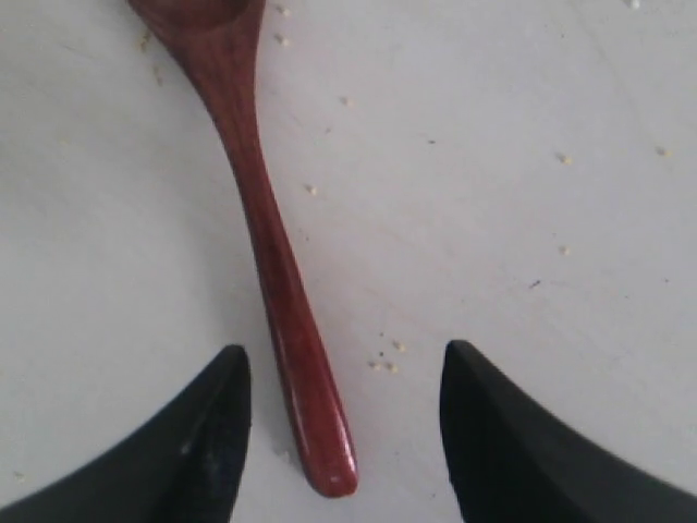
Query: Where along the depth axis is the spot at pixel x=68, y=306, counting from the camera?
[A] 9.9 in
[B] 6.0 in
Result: B
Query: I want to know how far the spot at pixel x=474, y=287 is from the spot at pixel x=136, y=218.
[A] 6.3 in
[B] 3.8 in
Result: B
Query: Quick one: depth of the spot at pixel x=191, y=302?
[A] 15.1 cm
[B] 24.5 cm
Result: A
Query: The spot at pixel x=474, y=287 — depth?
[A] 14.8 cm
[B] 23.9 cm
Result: A
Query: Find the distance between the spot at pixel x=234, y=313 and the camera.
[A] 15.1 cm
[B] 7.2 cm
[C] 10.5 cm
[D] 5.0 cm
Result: A
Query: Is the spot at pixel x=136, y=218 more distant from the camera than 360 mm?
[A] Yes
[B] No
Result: B
